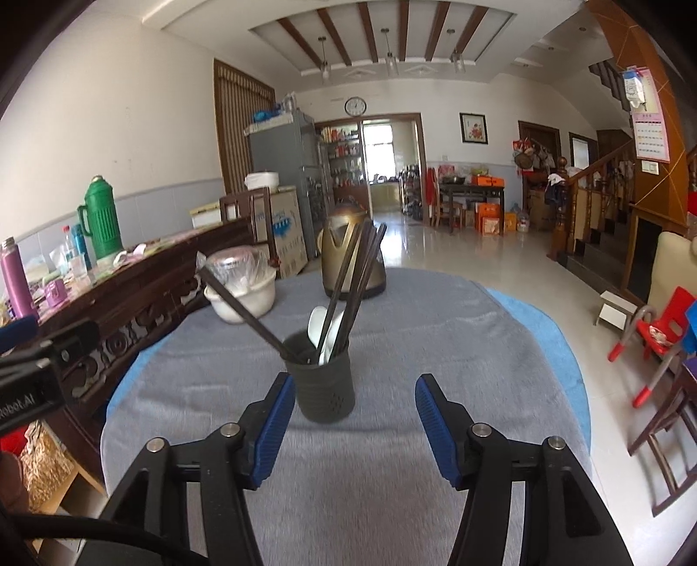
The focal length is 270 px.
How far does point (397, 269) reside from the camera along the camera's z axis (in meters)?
0.71

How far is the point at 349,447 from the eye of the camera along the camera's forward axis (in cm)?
25.8

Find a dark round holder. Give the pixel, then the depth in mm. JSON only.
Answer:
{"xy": [322, 383], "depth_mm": 262}

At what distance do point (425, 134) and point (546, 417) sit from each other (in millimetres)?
4314

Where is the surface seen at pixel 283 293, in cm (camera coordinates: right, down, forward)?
(-17.7, -3.4, 67.6)

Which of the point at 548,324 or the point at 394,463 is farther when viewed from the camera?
the point at 548,324

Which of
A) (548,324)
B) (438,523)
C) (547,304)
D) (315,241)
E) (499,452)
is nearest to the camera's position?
(499,452)

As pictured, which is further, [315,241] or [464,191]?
[464,191]

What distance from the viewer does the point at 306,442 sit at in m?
0.27

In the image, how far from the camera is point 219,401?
0.35 metres

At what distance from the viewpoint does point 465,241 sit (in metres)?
3.02

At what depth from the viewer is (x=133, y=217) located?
115.5cm

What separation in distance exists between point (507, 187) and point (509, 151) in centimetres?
63.4

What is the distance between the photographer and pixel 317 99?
333.2cm

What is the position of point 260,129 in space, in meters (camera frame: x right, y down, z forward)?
(-0.971, -1.875, 2.263)

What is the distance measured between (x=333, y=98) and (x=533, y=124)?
3.31 metres

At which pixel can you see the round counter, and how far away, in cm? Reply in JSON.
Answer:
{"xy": [562, 340], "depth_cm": 32.9}

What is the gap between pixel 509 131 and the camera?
3051 mm

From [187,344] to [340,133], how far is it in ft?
13.84
